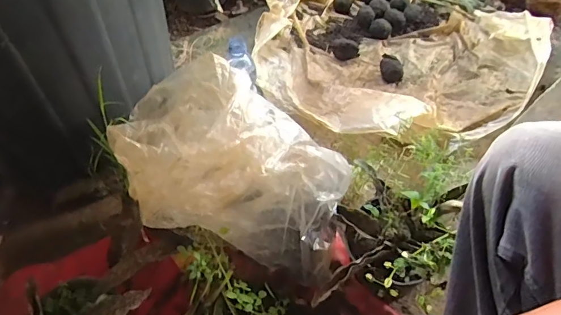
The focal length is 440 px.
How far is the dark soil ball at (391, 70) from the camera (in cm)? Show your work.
Endpoints: (389, 54), (389, 83)
Physical size ≈ 6.8 cm
Size in pixels = 83 − 54 = 29 px
Distance from the camera = focal length × physical size / size in pixels = 440 × 6.8 / 29 = 103.2 cm
